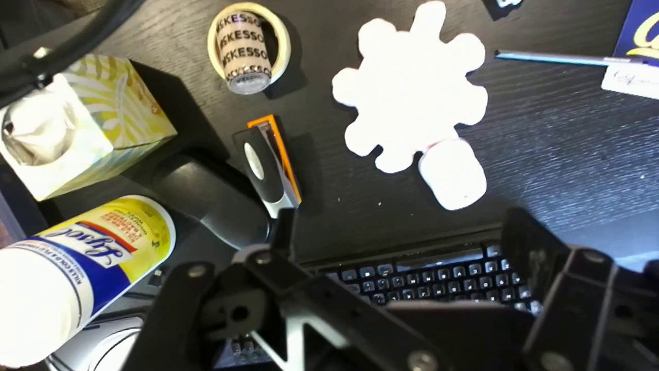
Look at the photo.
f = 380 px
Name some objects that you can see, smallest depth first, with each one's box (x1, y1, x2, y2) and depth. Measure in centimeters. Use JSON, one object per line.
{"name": "Lysol wipes canister", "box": [0, 195, 176, 368], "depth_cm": 34.2}
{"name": "floral tissue box", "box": [0, 55, 177, 200], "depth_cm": 37.1}
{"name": "small printed cup", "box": [208, 3, 290, 95], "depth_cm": 39.6}
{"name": "black stapler", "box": [233, 115, 302, 219], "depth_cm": 40.8}
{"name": "blue pen", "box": [495, 50, 647, 66], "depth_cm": 42.0}
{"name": "tape roll", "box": [207, 2, 291, 84], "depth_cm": 42.7}
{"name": "small white object", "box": [419, 139, 487, 210], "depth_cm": 43.1}
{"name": "white flower-shaped coaster", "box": [332, 1, 488, 210], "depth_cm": 43.2}
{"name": "black computer keyboard", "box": [320, 241, 541, 313], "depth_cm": 46.2}
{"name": "black computer mouse", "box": [152, 154, 271, 249], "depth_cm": 47.0}

